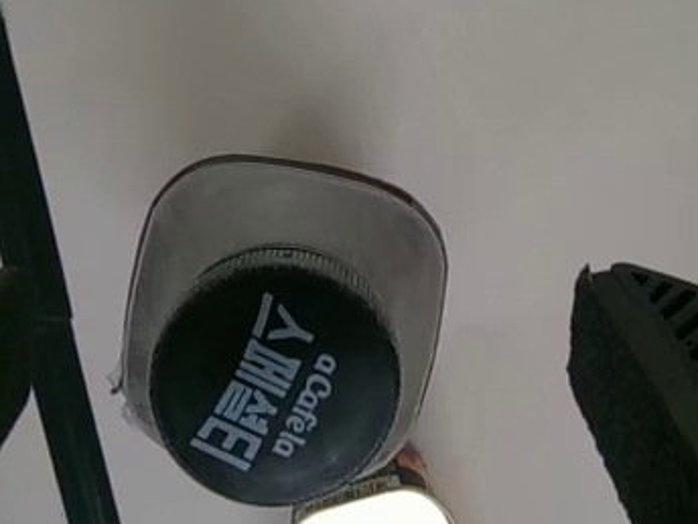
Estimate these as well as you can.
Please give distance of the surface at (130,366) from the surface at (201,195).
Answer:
3.9 cm.
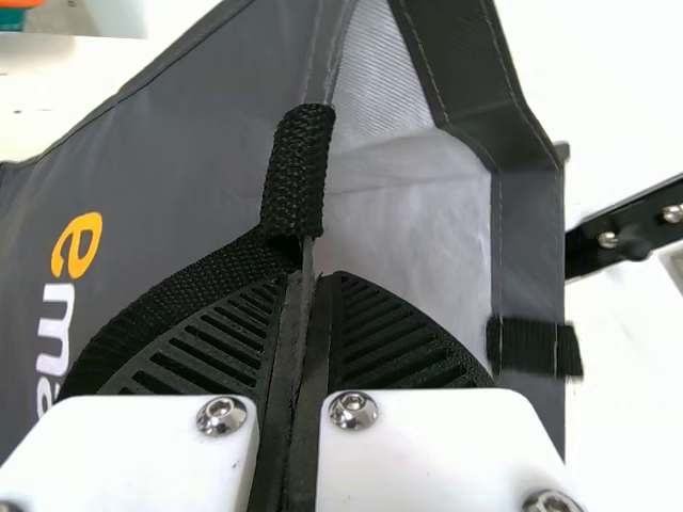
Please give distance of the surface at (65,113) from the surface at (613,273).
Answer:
70.5 cm.
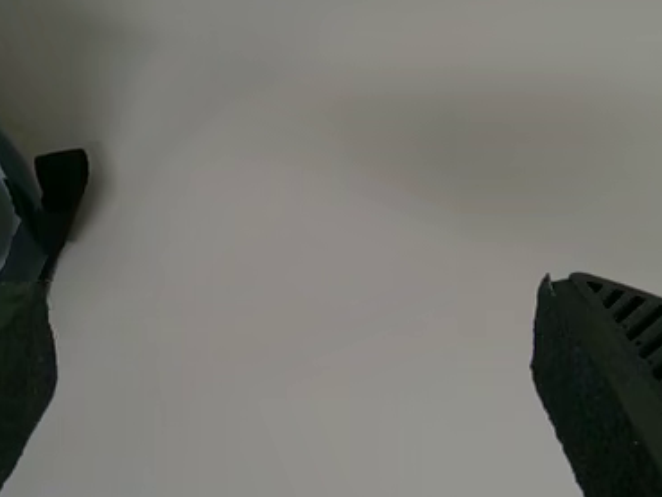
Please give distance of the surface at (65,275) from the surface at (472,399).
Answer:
21.0 cm.
